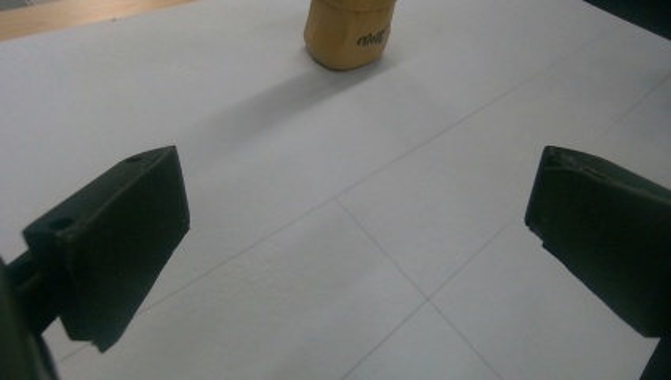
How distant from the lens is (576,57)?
416 mm

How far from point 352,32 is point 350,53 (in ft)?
0.063

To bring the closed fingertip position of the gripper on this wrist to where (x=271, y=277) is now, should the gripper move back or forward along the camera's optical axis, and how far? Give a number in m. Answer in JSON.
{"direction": "forward", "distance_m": 0.100}

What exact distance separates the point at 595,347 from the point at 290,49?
13.63 inches

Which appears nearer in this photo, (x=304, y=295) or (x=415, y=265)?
(x=304, y=295)

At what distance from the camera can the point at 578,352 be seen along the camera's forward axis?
204mm

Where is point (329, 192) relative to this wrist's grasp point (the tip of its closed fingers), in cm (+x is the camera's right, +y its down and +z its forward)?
(-0.9, 0.6, 14.4)

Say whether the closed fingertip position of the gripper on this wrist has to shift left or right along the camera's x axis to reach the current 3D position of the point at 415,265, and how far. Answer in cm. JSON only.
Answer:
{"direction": "right", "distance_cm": 4.8}

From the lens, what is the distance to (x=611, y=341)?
0.211 m

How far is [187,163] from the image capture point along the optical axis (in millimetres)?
249

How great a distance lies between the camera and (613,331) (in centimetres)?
21.5

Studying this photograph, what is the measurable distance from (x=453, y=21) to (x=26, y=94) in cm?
44.8

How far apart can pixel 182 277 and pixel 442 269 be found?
162mm

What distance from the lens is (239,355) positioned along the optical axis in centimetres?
18.1

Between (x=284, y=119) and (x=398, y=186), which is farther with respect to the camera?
(x=284, y=119)

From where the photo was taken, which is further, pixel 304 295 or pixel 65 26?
pixel 65 26

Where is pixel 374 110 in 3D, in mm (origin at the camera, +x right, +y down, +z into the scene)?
(35, -73, 312)

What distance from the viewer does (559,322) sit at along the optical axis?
214 millimetres

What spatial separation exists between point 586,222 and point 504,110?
0.988 feet

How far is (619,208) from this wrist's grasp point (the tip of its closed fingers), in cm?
6.6

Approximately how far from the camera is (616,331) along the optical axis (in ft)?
0.705

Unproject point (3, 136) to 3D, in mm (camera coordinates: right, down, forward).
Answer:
(-235, -38, 242)

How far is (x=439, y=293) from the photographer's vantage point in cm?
21.5

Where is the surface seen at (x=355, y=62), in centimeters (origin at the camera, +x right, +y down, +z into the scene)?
(1.9, -12.2, 32.9)

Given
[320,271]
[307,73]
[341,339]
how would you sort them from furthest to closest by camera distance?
[307,73] → [320,271] → [341,339]

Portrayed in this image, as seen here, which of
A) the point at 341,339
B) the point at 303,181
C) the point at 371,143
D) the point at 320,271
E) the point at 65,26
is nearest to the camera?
the point at 341,339

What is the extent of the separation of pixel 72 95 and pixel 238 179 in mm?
160
